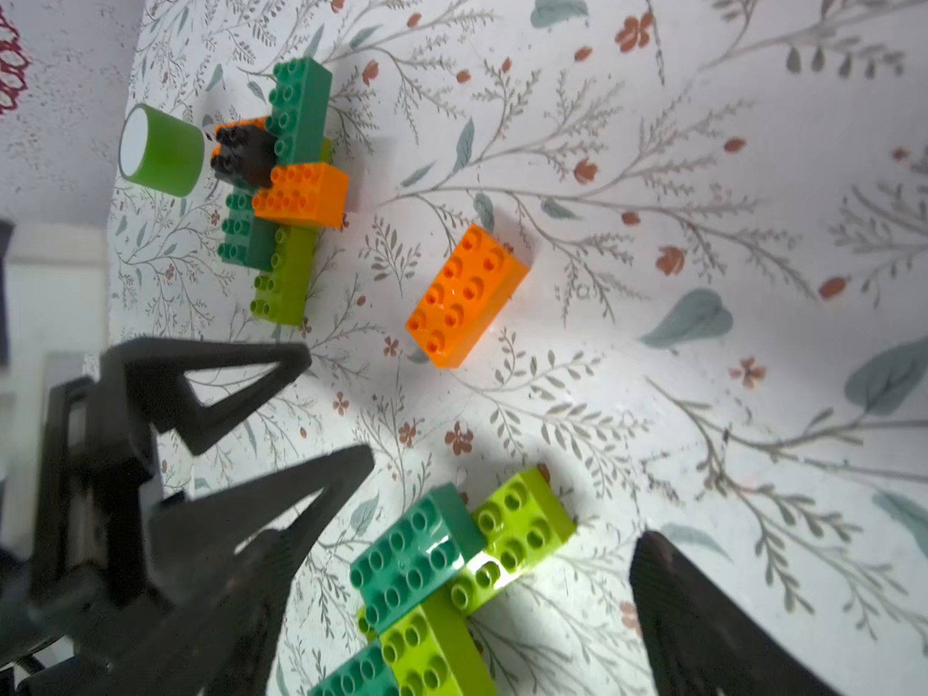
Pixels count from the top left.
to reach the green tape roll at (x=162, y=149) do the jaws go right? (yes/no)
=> No
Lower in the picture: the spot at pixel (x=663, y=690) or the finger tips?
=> The spot at pixel (x=663, y=690)
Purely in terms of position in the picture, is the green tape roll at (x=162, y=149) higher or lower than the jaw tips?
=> Higher
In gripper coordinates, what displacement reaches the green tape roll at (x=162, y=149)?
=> Left 25.2 cm, up 6.0 cm, forward 29.8 cm
